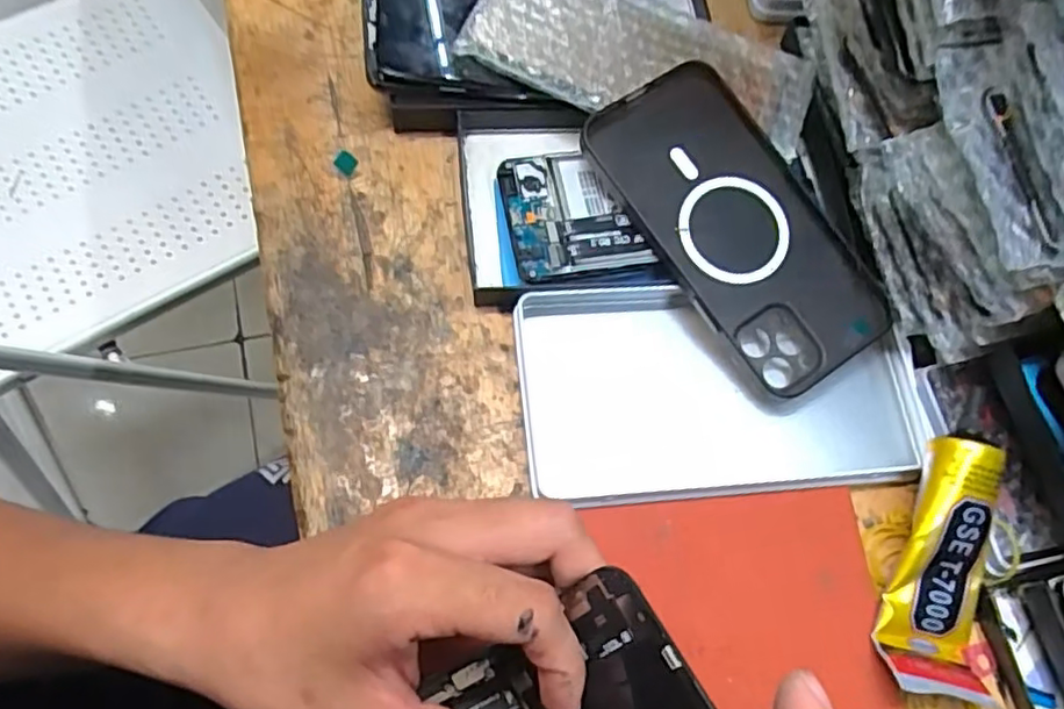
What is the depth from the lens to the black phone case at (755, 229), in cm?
34.5
